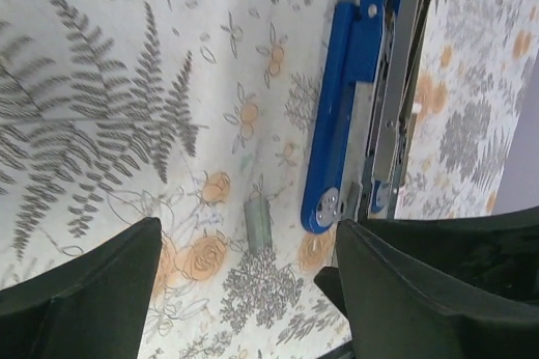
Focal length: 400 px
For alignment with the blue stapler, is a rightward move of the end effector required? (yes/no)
yes
